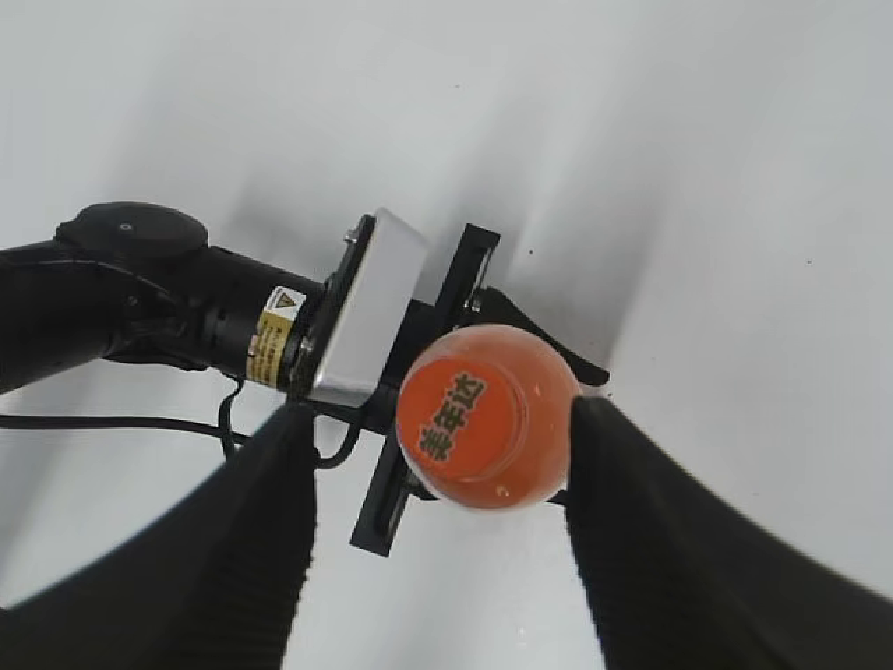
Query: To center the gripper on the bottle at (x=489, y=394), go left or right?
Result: right
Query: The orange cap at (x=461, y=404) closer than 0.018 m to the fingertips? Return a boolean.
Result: false
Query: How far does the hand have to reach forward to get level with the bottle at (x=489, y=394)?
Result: ~4.2 cm
